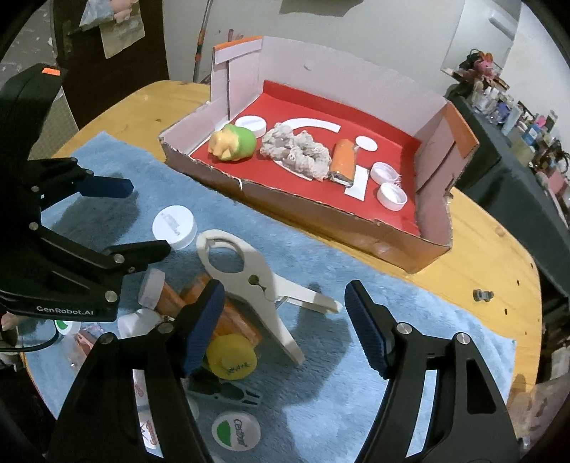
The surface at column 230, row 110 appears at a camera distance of 10 inches.
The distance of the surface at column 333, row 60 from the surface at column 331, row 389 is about 14 inches.
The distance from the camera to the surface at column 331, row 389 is 5 inches.
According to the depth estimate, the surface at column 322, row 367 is 5 inches from the camera.
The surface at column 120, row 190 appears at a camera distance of 6 inches.
